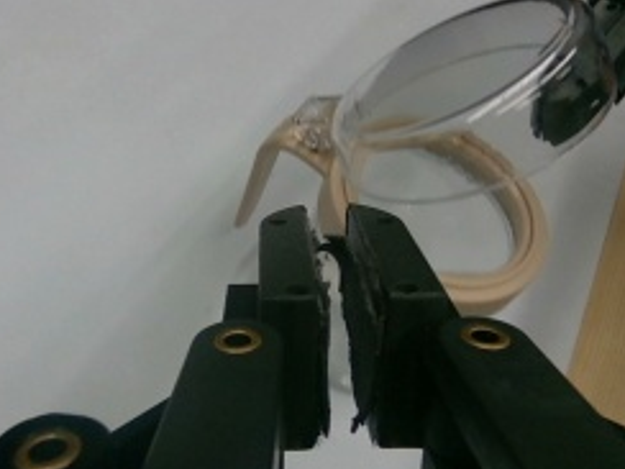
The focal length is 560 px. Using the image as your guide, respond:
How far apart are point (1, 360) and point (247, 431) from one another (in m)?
0.20

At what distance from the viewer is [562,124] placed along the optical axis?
6.96 inches

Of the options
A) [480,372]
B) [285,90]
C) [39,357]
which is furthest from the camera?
[285,90]

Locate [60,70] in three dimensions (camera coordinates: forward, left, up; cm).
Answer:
(31.4, 14.4, 9.3)

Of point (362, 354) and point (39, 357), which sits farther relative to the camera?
point (39, 357)

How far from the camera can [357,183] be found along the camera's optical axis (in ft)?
0.63

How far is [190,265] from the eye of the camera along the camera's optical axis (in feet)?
0.86

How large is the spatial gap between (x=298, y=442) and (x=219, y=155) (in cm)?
24.2

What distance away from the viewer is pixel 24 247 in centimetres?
24.6

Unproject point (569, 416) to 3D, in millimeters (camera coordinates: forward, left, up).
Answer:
(62, -28, -20)

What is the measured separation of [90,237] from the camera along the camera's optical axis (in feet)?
0.85

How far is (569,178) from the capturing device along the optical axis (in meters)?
0.37

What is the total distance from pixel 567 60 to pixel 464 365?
0.434 feet

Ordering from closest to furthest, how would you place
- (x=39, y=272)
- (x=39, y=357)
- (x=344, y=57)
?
(x=39, y=357), (x=39, y=272), (x=344, y=57)

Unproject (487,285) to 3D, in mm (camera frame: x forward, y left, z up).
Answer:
(179, -56, -17)

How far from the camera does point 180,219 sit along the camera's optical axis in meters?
0.28

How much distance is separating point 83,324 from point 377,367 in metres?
0.18

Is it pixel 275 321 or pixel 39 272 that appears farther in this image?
pixel 39 272

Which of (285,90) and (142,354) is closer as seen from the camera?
(142,354)

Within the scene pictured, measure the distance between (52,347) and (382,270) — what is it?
0.605 feet

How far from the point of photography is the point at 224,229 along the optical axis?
280mm

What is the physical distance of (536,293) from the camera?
30.8cm

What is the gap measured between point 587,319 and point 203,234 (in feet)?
0.70
